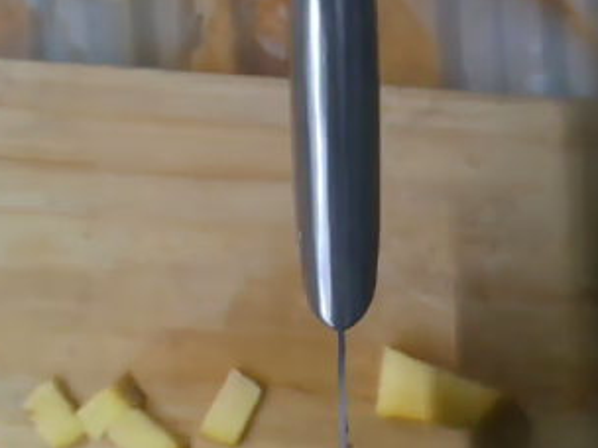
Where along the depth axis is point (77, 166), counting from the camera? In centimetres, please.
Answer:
33.6 cm
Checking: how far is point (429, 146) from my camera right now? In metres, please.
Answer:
0.324 m
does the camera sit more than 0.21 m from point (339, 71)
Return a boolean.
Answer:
false
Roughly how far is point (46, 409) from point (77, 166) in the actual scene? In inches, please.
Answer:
3.5 in
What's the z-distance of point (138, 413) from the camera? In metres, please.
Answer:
0.327 m
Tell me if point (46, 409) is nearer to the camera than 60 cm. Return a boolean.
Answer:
true
